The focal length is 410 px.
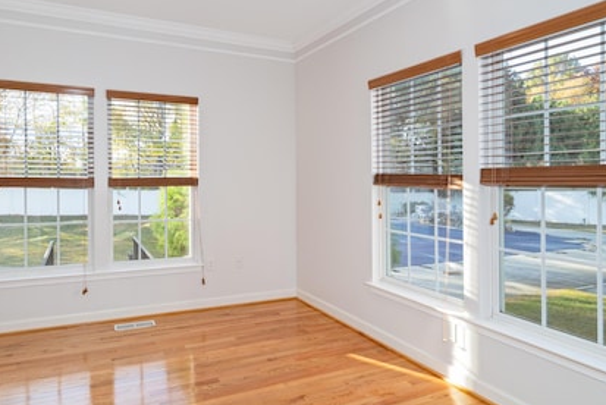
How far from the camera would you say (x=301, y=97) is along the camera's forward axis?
452 cm

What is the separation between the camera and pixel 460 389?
2882mm

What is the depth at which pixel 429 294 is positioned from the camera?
3.26 metres

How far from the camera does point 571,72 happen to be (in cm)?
227

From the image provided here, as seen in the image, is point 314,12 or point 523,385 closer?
point 523,385

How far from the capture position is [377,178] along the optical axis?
3539 mm

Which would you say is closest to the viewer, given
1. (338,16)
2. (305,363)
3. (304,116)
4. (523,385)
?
(523,385)

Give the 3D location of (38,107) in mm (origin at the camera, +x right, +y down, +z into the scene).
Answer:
(-2362, -844, 3374)

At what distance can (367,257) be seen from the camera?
3.68 meters

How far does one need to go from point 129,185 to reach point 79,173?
1.50 ft

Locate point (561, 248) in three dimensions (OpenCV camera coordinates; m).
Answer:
(1.37, 0.23, 2.44)

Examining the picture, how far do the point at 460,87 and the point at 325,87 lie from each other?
159 centimetres

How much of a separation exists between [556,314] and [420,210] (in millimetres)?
1097

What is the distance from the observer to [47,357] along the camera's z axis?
3.02 meters

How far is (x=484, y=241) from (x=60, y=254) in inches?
137

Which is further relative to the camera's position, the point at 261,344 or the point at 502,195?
the point at 261,344

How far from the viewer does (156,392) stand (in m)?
2.62

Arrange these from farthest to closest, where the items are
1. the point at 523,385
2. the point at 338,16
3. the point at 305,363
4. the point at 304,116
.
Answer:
the point at 304,116, the point at 338,16, the point at 305,363, the point at 523,385

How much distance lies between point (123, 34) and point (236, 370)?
10.2 feet

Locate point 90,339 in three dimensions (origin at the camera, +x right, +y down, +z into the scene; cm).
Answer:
(-179, 114, 337)

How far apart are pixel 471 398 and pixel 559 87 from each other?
1.90m

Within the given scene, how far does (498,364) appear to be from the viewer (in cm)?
267
